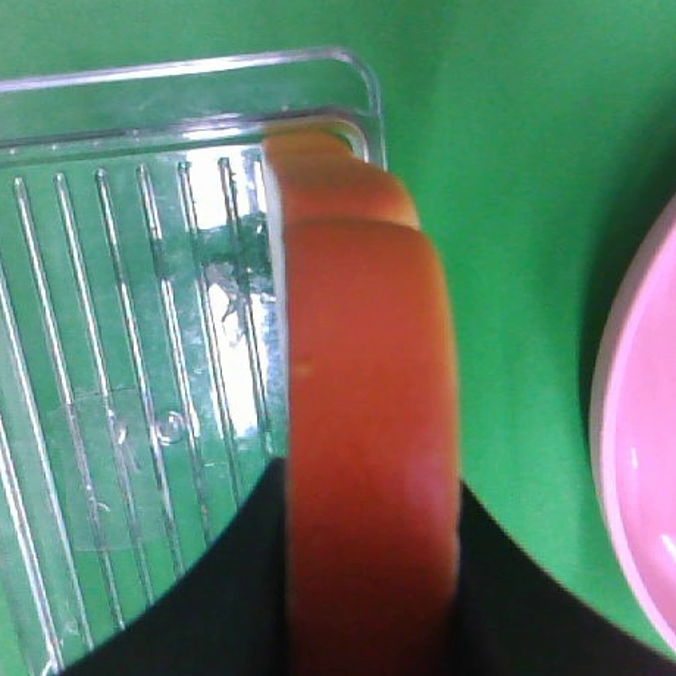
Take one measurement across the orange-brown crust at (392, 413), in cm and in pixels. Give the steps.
True size ≈ 1.8 cm
Endpoints: (289, 419), (458, 410)
Apparent size = √((458 − 289)² + (419 − 410)²) = 169 px
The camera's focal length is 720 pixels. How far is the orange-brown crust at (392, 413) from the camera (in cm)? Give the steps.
Depth = focal length × true size ÷ apparent size = 720 × 1.8 ÷ 169 = 7.7 cm
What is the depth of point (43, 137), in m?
0.194
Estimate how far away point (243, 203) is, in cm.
20.1
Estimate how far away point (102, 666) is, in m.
0.064
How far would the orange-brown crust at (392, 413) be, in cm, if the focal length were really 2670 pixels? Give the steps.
Depth = focal length × true size ÷ apparent size = 2670 × 1.8 ÷ 169 = 28.4 cm
